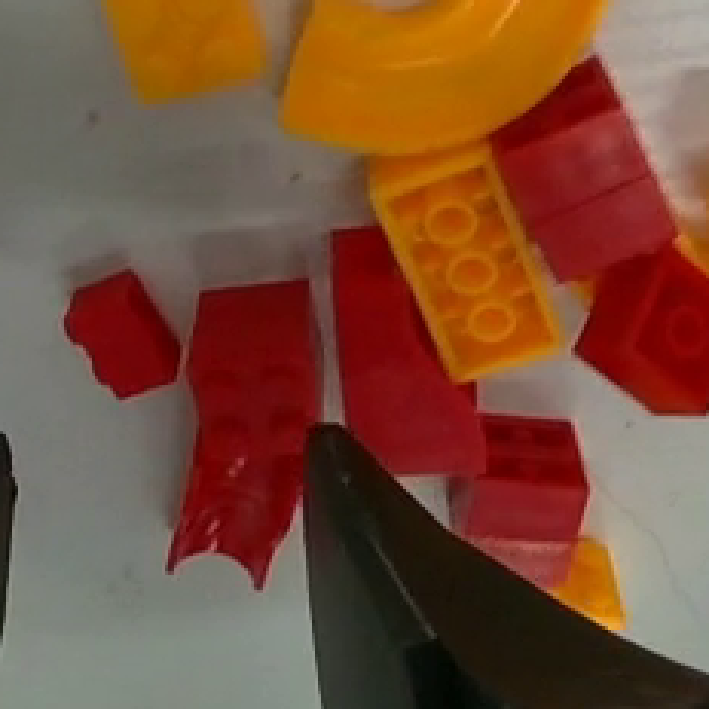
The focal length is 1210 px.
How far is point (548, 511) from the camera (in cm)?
16.8
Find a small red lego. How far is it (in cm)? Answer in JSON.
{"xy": [664, 325], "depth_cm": 14.9}
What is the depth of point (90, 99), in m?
0.16
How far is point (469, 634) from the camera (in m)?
0.08
